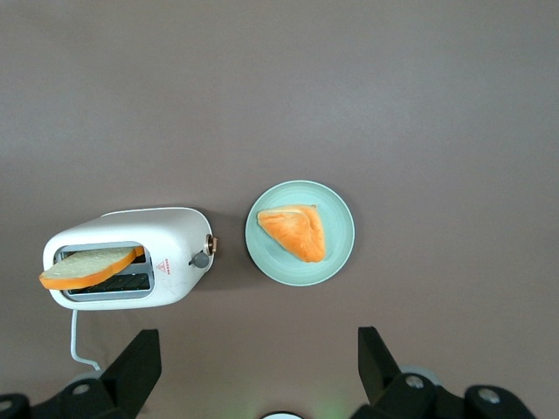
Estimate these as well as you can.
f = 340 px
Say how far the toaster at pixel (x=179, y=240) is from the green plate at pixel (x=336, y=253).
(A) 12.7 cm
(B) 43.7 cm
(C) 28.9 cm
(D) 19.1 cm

(C)

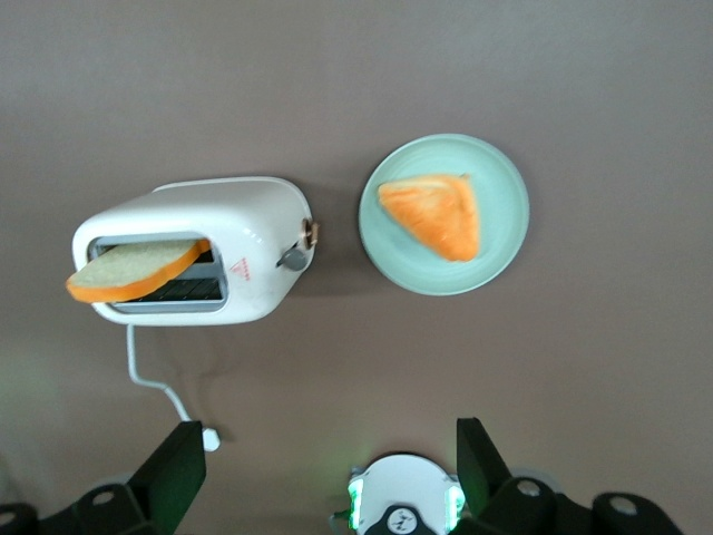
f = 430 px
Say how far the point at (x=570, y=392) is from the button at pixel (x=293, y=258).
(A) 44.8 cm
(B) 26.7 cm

(A)

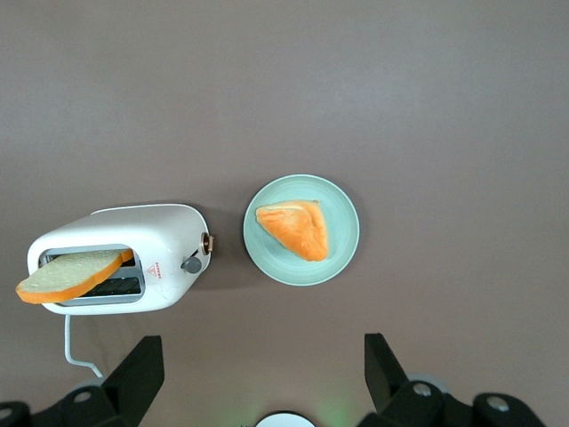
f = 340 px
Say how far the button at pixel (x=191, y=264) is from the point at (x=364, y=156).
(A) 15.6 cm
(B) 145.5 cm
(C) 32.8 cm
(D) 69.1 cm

(C)

